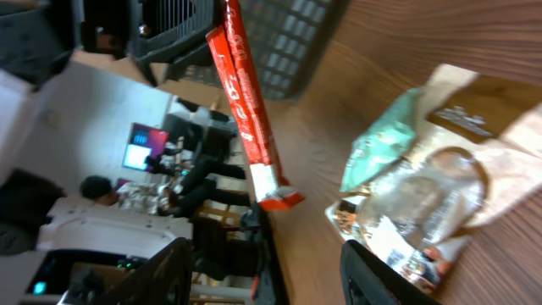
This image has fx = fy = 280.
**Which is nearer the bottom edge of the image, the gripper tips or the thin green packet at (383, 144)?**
The gripper tips.

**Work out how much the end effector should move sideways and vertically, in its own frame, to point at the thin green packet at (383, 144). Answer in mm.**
Right by 113mm, down by 36mm.

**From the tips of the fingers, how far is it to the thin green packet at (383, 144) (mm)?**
215mm.

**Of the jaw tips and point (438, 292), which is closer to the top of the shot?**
The jaw tips.

